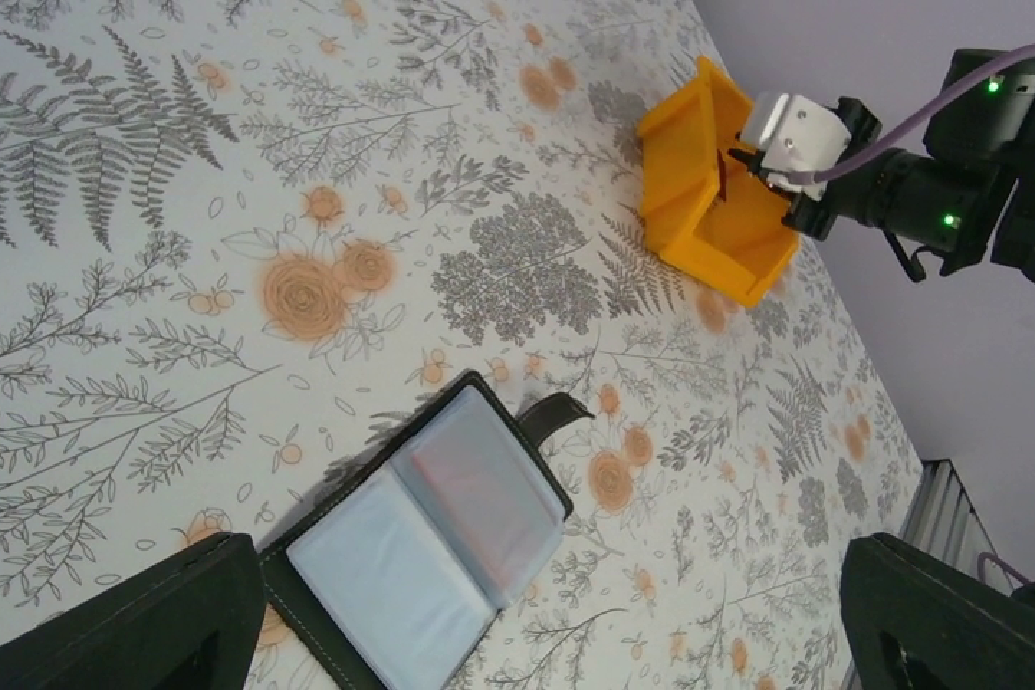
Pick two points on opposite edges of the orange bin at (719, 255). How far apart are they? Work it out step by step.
Real span ≈ 18.9 cm
Opposite edges: (670, 96), (747, 305)
Apparent span = √((747 − 670)² + (305 − 96)²) = 223 px
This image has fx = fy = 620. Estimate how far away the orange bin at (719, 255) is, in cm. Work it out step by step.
Distance = focal length × real span / apparent span = 620 × 18.9 / 223 = 52.5 cm
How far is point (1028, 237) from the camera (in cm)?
38.4
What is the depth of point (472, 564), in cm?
30.5
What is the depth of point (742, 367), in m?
0.560
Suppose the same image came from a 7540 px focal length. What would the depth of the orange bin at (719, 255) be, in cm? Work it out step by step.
Distance = focal length × real span / apparent span = 7540 × 18.9 / 223 = 639.0 cm
